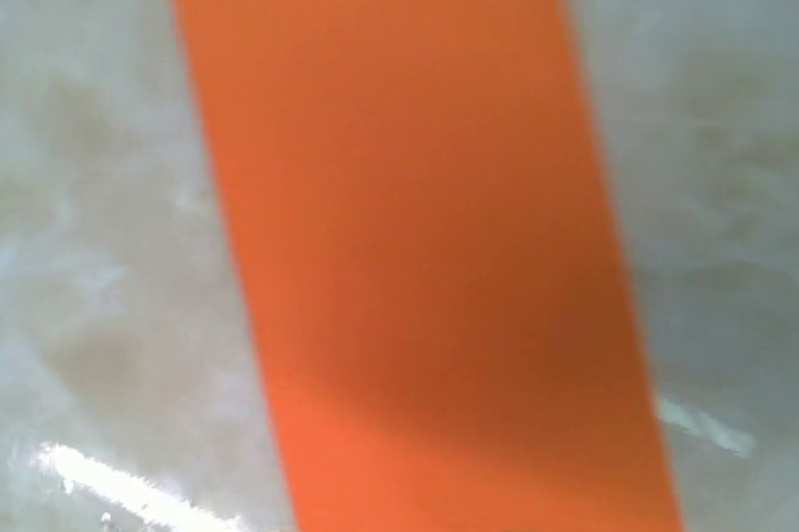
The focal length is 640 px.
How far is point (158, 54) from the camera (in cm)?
16.6
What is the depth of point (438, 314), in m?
0.167
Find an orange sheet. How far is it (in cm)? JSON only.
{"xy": [384, 69], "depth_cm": 16.4}
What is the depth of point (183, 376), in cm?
17.1
